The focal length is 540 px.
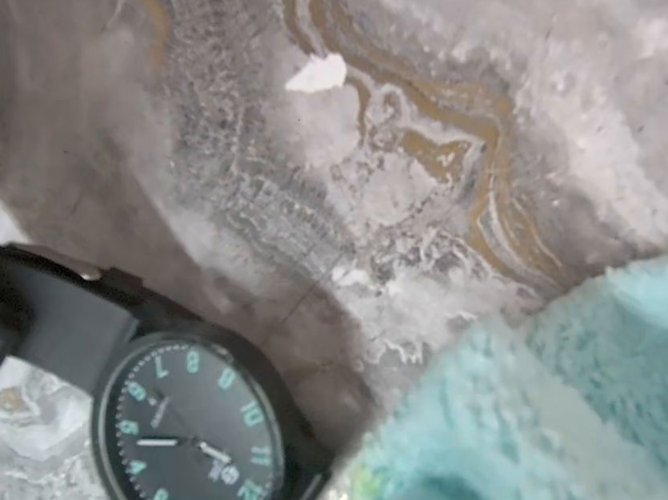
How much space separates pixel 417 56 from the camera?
102 mm

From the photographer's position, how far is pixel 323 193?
11.0 cm

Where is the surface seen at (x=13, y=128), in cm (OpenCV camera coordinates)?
(-7.3, -2.6, 13.8)

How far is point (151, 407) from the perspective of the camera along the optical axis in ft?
0.347

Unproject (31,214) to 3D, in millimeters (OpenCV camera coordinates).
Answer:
(-68, -7, 136)

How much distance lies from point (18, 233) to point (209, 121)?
0.055 m

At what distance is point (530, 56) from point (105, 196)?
0.095 m

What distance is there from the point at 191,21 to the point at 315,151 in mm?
38

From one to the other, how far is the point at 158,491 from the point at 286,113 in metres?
0.073

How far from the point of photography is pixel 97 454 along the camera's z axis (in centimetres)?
10.8

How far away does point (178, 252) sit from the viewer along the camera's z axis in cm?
12.2

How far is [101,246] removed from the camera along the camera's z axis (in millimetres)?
129

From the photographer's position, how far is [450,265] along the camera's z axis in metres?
0.100

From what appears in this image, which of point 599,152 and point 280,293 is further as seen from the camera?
point 280,293

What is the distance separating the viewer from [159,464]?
107 mm

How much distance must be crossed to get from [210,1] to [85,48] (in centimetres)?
3.2

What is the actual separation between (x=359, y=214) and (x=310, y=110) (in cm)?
2.2

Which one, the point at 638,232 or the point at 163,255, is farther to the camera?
the point at 163,255

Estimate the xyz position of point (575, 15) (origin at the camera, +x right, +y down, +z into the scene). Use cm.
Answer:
(4.3, -3.9, 9.2)

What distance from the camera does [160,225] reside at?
4.86 inches
